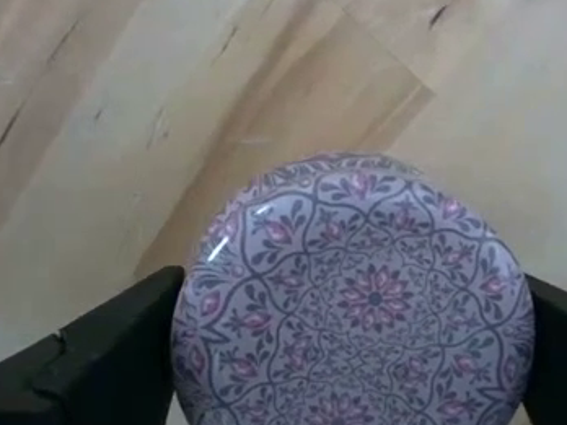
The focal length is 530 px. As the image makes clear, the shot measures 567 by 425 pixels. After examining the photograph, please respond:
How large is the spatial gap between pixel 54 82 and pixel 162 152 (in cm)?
2.9

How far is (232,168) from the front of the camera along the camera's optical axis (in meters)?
0.13

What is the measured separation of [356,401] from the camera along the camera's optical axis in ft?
0.33

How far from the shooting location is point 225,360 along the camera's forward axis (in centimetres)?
9.8

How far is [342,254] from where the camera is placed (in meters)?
0.10

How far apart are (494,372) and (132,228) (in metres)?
0.09

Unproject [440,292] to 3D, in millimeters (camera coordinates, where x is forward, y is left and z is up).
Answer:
(97, -29, -15)

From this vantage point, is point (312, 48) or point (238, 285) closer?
point (238, 285)

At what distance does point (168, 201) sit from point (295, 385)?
5.8 centimetres

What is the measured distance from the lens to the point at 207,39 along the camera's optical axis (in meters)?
0.12

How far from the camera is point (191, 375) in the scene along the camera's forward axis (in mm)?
97

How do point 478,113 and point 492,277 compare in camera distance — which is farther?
point 478,113

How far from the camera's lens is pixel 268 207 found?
0.317 ft

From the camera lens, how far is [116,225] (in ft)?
0.44

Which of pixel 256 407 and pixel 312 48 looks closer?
pixel 256 407

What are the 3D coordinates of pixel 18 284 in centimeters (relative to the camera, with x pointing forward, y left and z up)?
(13.9, 6.9, -1.9)

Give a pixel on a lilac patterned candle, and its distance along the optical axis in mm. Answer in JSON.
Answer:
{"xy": [357, 318], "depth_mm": 98}

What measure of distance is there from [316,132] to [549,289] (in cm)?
6.3
